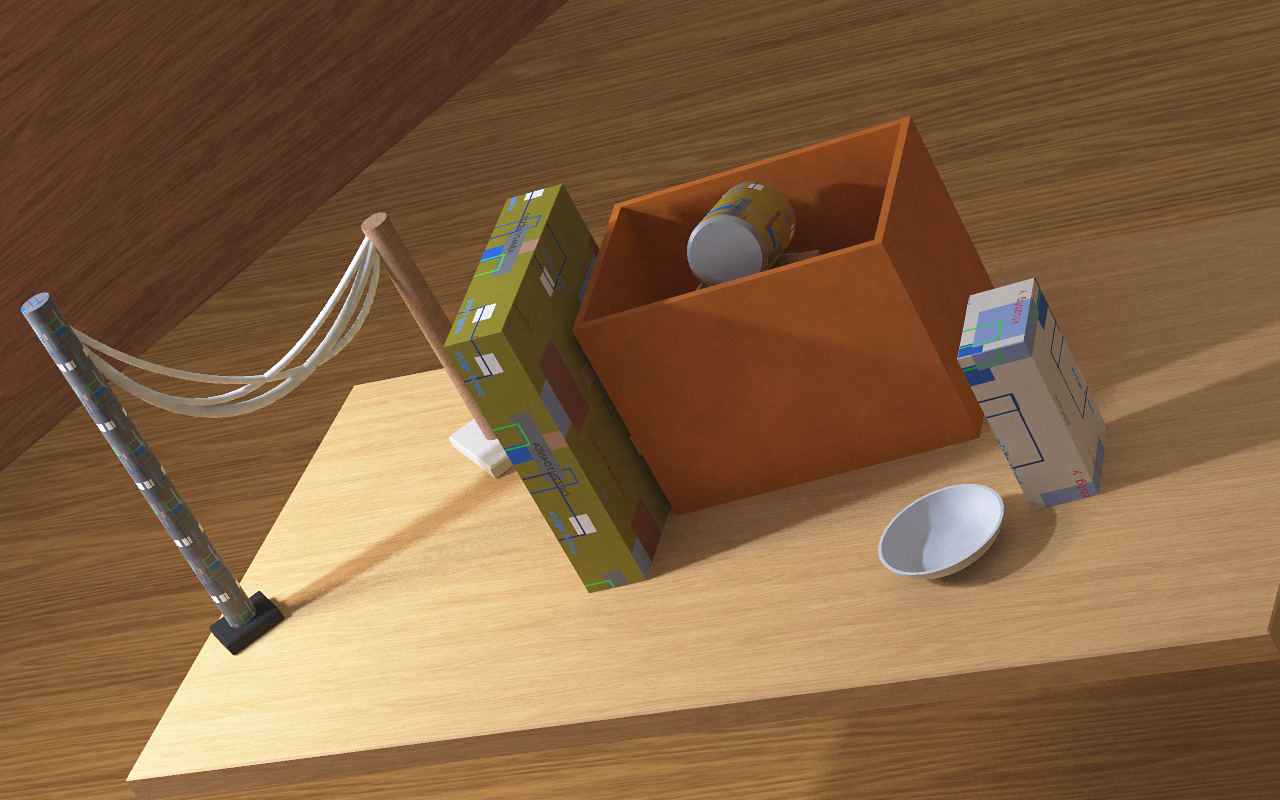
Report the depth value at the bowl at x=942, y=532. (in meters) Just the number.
3.00

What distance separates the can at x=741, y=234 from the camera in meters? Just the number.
3.08

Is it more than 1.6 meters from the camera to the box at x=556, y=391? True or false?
True.

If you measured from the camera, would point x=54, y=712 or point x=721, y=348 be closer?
point x=721, y=348

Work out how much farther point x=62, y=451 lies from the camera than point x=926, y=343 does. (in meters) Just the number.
2.37

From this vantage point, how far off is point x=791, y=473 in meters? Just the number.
3.16

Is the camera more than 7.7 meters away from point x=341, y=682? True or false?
False.

